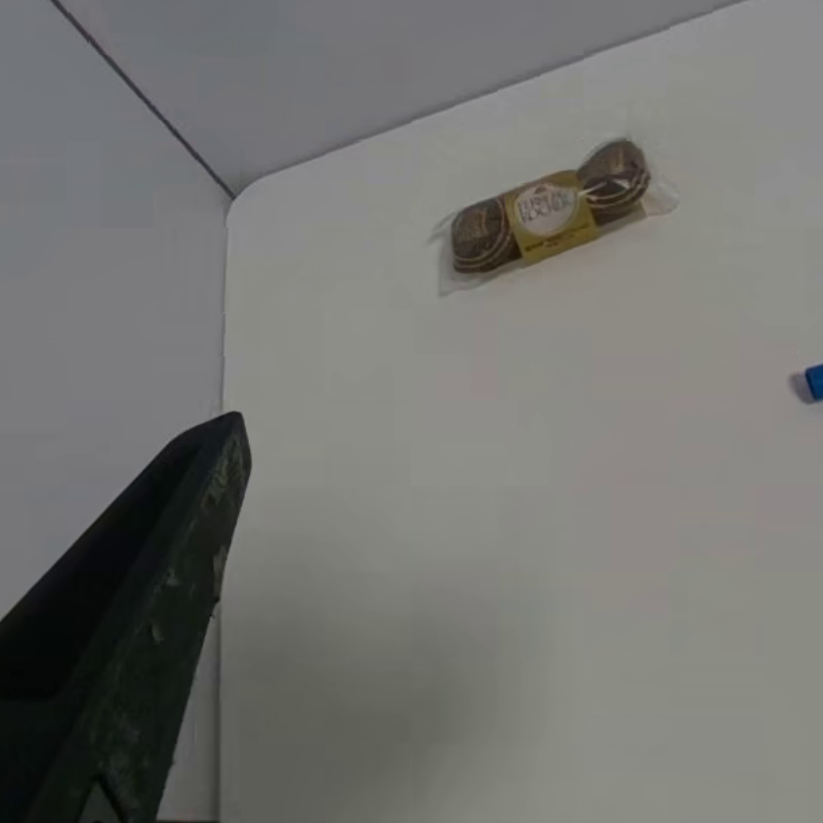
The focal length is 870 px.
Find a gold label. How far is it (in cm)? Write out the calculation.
Position in the image: (547, 213)
Endpoints: (512, 230), (585, 202)
Apparent size = √((585 - 512)² + (230 - 202)²) = 78 px
Actual size ≈ 4.1 cm
Distance from the camera = focal length × actual size / apparent size = 870 × 4.1 / 78 = 45.7 cm
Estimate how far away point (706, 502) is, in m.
0.395
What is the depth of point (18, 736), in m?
0.067
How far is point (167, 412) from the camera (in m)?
0.470
